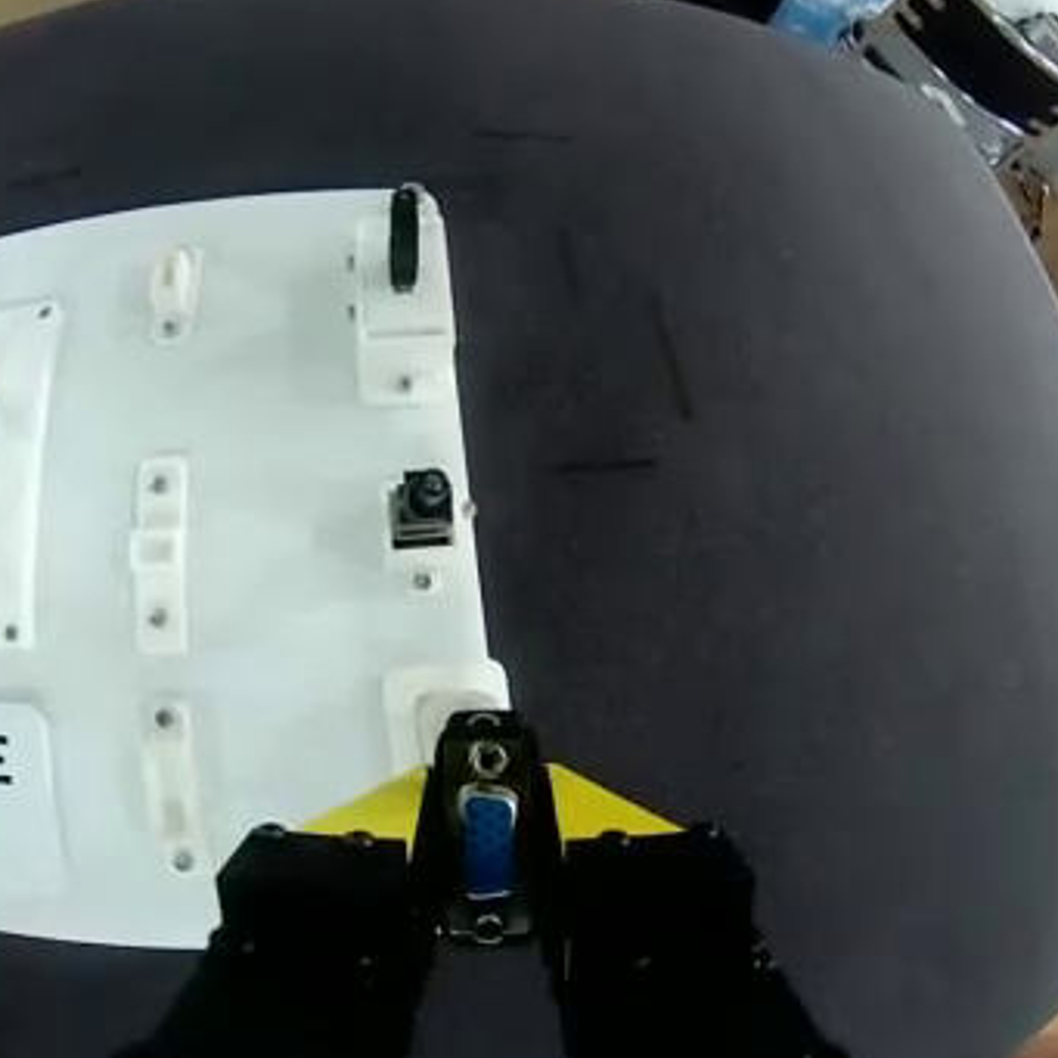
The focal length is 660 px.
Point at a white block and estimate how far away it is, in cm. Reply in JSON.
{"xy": [404, 367], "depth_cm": 19.5}
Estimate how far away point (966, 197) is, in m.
0.340
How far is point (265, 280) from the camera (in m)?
0.202
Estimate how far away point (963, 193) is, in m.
0.340
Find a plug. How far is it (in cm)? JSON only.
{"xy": [482, 833], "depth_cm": 9.7}
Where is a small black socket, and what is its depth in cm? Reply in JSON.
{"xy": [423, 507], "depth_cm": 16.9}
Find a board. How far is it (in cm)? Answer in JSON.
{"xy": [277, 404], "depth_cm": 19.2}
